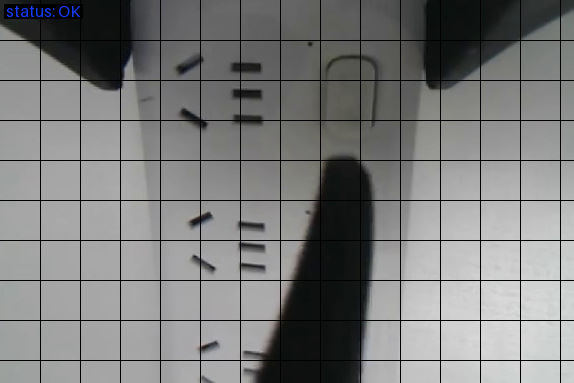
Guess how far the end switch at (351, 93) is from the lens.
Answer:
The end switch at (351, 93) sits about 4.6 inches away.
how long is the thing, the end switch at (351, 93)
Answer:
around 0.7 inches
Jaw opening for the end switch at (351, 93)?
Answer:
It's about 0.5 inches across.
